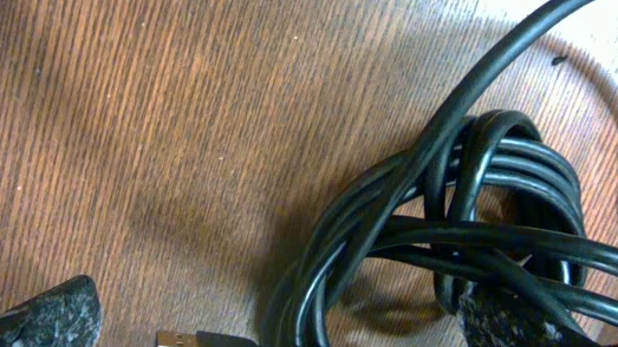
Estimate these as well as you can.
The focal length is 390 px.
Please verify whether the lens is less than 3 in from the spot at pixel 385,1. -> No.
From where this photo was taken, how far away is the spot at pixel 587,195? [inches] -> About 6.0 in.
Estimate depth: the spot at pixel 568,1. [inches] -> About 4.2 in.
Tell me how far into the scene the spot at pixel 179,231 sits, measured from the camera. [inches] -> About 5.2 in.
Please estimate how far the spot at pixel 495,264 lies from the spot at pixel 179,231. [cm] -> About 9.9 cm.
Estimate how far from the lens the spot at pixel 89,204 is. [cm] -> About 12.5 cm.
